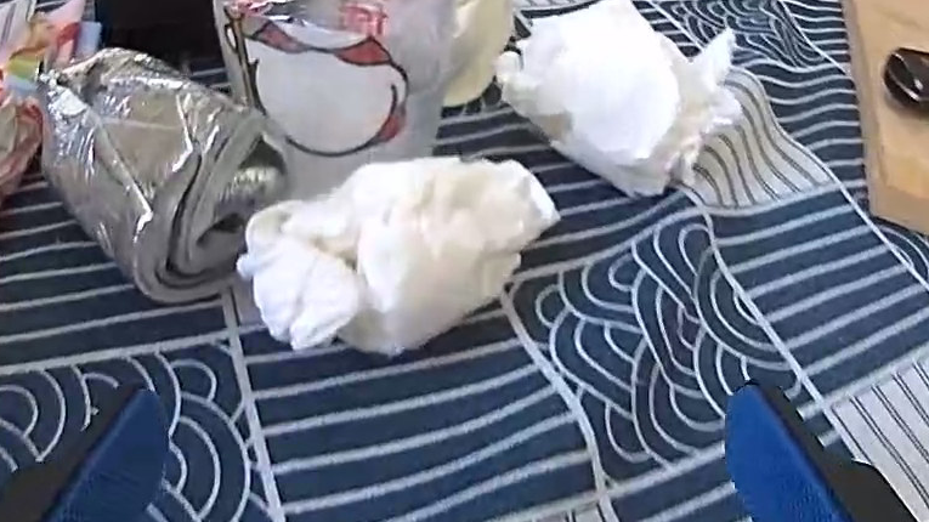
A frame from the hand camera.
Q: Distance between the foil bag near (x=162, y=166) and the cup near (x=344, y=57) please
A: The segment joining the foil bag and the cup has a length of 52mm.
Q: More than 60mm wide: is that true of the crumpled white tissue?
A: No.
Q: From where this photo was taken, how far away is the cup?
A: From the viewpoint of this photo, the cup is 185mm away.
